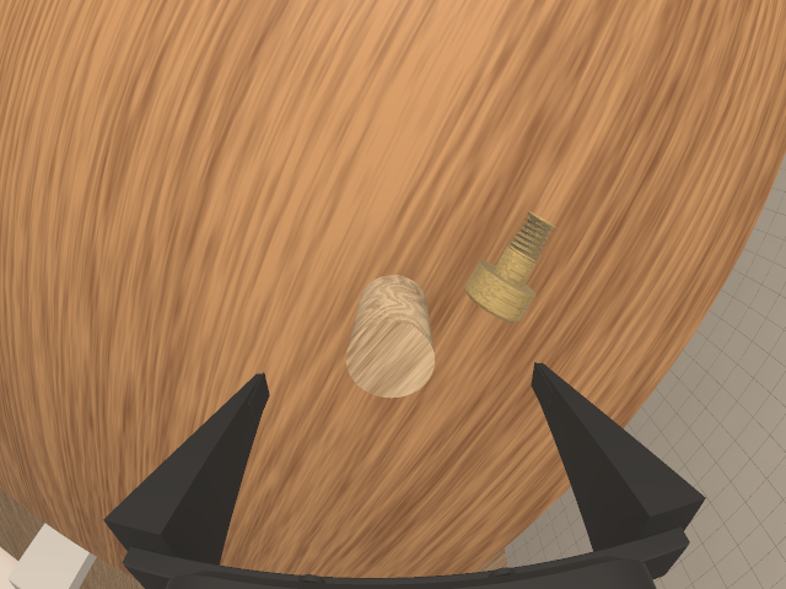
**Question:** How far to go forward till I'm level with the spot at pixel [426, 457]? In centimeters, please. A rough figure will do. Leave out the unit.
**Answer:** 6

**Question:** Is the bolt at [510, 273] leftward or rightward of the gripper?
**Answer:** right

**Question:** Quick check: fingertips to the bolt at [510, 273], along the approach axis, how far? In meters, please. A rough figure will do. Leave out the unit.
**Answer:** 0.04

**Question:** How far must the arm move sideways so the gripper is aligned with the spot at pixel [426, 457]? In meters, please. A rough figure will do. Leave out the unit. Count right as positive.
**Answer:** 0.02

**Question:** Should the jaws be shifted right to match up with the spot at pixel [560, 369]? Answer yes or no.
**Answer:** yes

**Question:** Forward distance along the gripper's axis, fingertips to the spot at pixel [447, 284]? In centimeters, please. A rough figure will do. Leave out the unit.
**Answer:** 6

